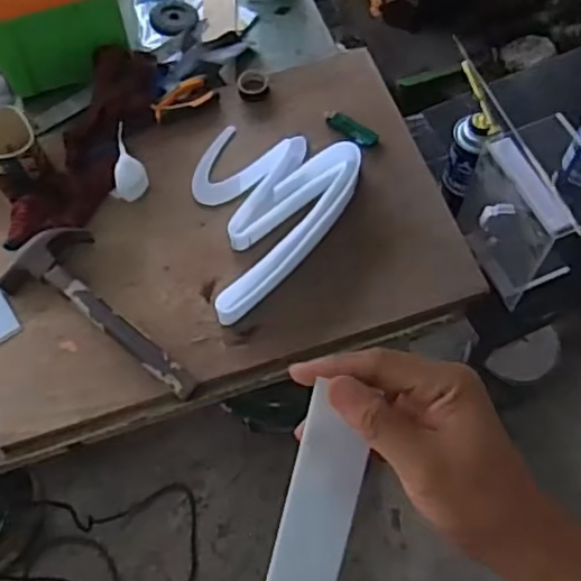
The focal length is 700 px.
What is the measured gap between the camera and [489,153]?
0.910 m

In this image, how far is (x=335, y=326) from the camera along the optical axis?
0.840 metres

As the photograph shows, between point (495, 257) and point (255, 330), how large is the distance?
402 millimetres

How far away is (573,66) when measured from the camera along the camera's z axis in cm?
121.5

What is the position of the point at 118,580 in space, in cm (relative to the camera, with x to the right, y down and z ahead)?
(-33.9, 56.4, 143.4)

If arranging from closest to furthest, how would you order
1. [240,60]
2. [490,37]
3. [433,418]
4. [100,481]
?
[433,418]
[240,60]
[100,481]
[490,37]

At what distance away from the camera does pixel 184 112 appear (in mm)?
980

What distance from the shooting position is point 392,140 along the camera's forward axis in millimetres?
939

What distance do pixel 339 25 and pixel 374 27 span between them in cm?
11.3

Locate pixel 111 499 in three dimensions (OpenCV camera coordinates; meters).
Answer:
(-0.397, 0.457, 1.597)

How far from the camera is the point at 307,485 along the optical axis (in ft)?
1.322

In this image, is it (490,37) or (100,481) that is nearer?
(100,481)

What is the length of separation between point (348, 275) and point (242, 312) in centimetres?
14.0

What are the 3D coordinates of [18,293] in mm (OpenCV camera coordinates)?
(-334, 2, 859)

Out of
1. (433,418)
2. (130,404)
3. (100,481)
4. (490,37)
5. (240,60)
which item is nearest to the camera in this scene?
(433,418)

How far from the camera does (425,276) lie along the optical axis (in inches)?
34.12

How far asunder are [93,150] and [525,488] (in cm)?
73.1

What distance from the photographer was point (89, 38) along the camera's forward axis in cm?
95.0

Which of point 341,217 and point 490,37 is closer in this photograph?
point 341,217

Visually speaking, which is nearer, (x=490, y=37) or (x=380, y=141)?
(x=380, y=141)

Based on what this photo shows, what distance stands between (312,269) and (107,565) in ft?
2.959

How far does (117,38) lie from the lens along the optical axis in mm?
968

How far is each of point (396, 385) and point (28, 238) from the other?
25.05 inches
